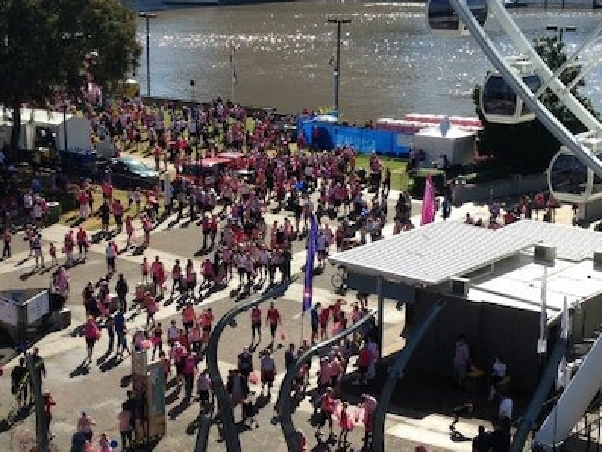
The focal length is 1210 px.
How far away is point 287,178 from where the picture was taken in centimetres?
3987

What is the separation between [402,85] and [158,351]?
2227 inches

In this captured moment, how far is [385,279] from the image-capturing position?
78.1 feet

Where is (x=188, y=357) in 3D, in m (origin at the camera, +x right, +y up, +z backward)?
(-2.10, -2.45, -22.60)

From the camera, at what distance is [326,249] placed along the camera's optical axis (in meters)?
32.2

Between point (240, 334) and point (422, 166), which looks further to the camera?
point (422, 166)

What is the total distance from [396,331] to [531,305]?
165 inches

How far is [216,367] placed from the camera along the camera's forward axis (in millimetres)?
14936

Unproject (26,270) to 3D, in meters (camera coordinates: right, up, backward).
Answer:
(-7.08, -1.16, -30.87)

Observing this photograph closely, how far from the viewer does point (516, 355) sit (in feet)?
76.7

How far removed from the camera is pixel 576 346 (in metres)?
22.9

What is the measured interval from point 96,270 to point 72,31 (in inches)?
622

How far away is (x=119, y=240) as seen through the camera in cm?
3395

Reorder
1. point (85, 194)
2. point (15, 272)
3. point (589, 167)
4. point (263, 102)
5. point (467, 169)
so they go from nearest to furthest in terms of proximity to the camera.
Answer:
point (589, 167), point (15, 272), point (85, 194), point (467, 169), point (263, 102)

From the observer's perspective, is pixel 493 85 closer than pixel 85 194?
Yes

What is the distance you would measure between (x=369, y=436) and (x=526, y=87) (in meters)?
7.22

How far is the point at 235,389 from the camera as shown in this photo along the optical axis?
70.1ft

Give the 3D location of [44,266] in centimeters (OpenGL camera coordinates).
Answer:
(-669, -105, -3127)

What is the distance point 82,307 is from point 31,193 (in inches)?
377

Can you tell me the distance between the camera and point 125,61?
148ft

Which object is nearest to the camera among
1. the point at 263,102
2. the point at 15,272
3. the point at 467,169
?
the point at 15,272

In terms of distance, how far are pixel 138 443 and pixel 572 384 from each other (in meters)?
7.15

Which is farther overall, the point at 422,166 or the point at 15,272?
the point at 422,166
